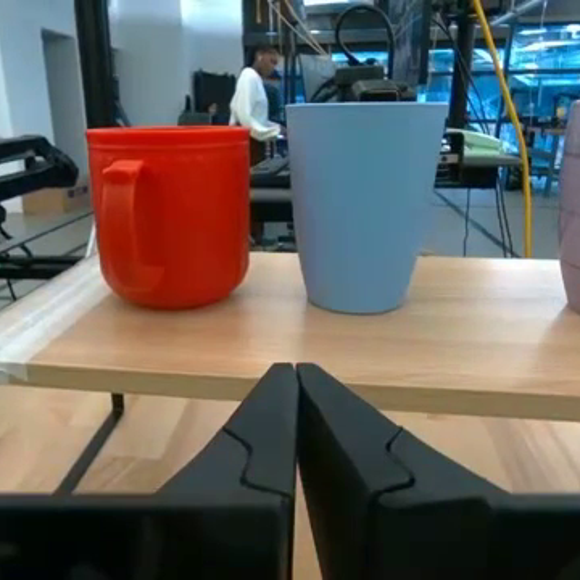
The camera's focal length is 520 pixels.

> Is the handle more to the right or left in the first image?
left
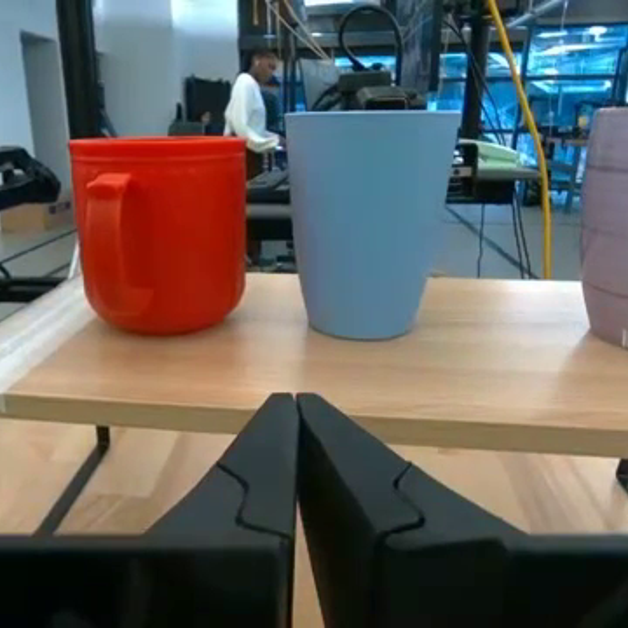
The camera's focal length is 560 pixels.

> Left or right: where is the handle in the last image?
left
